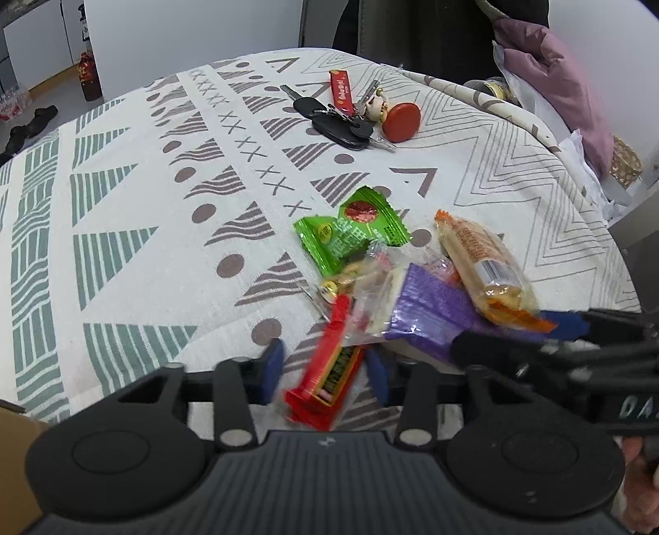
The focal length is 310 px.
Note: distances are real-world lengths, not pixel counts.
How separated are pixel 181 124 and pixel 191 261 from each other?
6.54 inches

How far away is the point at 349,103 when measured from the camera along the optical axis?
0.273 metres

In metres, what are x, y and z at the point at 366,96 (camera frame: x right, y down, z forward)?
(0.041, -0.178, 0.266)

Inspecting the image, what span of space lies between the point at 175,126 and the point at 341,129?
0.161m

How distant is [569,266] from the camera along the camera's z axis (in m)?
0.202

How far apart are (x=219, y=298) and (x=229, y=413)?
110mm

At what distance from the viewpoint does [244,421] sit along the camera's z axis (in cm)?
6.7

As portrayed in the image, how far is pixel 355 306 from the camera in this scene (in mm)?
154

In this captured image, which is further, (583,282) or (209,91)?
(209,91)

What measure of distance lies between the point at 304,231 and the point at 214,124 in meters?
0.160

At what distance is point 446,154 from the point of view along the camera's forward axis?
0.259m

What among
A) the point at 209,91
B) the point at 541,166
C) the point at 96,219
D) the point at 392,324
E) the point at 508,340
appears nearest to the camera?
the point at 508,340

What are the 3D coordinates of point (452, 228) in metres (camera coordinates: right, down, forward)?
(0.084, -0.031, 0.189)

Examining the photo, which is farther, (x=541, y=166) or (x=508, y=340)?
(x=541, y=166)

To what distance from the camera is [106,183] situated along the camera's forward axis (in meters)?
0.209

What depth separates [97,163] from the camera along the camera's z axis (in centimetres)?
22.0

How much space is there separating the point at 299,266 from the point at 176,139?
0.584 ft

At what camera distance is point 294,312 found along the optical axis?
173 mm

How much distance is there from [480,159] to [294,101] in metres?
0.195

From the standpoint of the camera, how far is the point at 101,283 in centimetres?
16.5

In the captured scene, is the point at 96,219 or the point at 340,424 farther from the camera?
the point at 96,219

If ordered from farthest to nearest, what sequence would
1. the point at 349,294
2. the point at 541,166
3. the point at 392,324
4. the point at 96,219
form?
the point at 541,166 > the point at 96,219 > the point at 349,294 > the point at 392,324

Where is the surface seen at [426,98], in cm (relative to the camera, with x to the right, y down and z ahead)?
(10.7, -18.7, 27.3)
